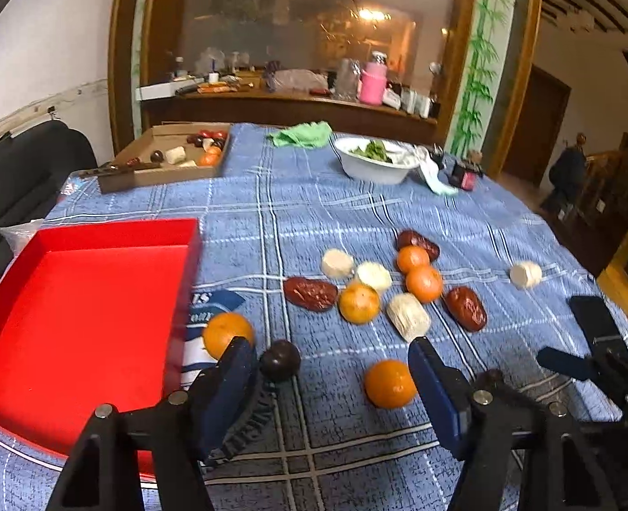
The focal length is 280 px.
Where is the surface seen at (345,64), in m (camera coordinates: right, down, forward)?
(0.095, -0.644, 0.770)

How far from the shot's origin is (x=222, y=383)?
3.50 inches

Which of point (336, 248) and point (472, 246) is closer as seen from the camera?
point (336, 248)

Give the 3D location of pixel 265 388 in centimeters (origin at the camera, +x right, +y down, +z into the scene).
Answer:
(-3.3, 8.7, 16.8)

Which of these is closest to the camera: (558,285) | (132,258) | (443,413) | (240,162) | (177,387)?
(443,413)

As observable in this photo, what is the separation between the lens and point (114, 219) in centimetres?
30.5

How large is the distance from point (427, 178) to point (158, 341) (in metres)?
0.477

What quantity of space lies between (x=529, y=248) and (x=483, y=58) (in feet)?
2.973

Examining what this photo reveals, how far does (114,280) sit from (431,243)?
335mm

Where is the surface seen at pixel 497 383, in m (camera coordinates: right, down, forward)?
(0.132, 0.091, 0.153)

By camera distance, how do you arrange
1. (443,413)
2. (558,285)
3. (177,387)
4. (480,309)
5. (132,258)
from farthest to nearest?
(558,285) → (132,258) → (480,309) → (177,387) → (443,413)

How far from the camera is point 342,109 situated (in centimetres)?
81.3

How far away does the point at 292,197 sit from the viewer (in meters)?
0.386

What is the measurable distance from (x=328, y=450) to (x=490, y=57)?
1.227 m

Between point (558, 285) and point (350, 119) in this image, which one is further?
point (350, 119)

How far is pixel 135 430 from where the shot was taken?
0.195 ft

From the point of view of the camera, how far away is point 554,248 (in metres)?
0.347

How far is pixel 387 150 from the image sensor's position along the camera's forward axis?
0.492 metres

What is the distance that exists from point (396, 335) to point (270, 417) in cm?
11.9

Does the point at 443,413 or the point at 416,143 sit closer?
the point at 443,413

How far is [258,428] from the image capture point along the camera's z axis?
144mm

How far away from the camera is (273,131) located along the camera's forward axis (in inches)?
25.28

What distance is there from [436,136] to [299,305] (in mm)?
868
